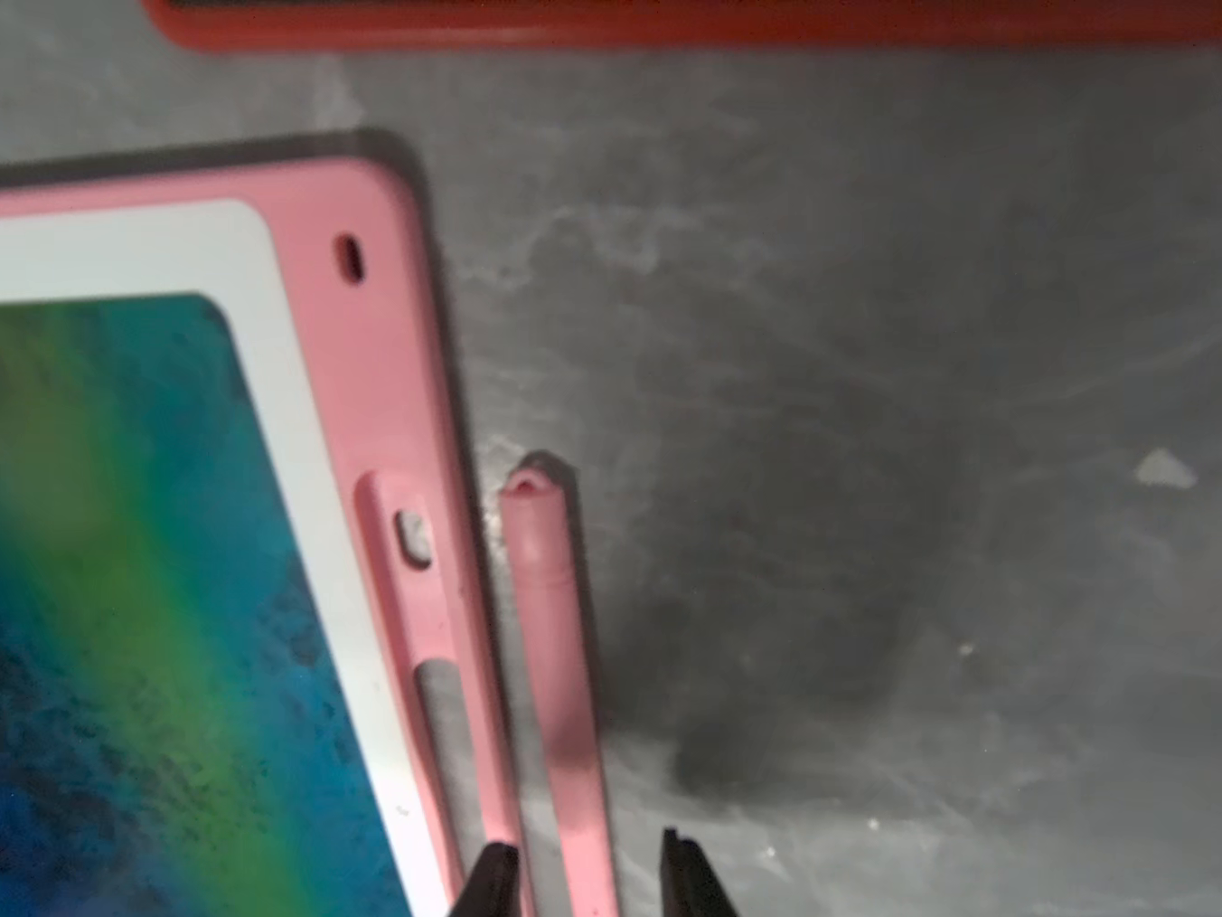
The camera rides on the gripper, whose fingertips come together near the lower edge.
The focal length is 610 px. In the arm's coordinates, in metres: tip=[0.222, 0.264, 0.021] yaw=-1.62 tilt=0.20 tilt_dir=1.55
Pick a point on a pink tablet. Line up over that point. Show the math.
Pink tablet: pixel (67, 439)
Spot straight below the gripper: (570, 813)
Error right in the image ≈ -0.076 m
Error up in the image ≈ 0.059 m
Image right, in the arm's axes = (cos(yaw), sin(yaw)) = (cos(-1.62), sin(-1.62)) = (-0.049, -0.999)
Image up, in the arm's axes = (-sin(yaw), cos(yaw)) = (0.999, -0.049)
Move = error right · image right + error up · image up = -0.076 · (-0.049, -0.999) + 0.059 · (0.999, -0.049) = (0.063, 0.073) m
New position = tip + move = (0.222, 0.264) + (0.063, 0.073) = (0.285, 0.337) m
Distance to move = √(0.063² + 0.073²) = 0.096 m
Lined up already (within 0.02 m)? 0.096 ≥ 0.02, so no
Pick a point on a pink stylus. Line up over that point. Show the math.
Pink stylus: pixel (531, 503)
Spot straight below the gripper: (570, 813)
Error right in the image ≈ -0.007 m
Error up in the image ≈ 0.056 m
Image right, in the arm's axes = (cos(yaw), sin(yaw)) = (cos(-1.62), sin(-1.62)) = (-0.049, -0.999)
Image up, in the arm's axes = (-sin(yaw), cos(yaw)) = (0.999, -0.049)
Move = error right · image right + error up · image up = -0.007 · (-0.049, -0.999) + 0.056 · (0.999, -0.049) = (0.056, 0.004) m
New position = tip + move = (0.222, 0.264) + (0.056, 0.004) = (0.278, 0.268) m
Distance to move = √(0.056² + 0.004²) = 0.056 m
Lined up already (within 0.02 m)? 0.056 ≥ 0.02, so no
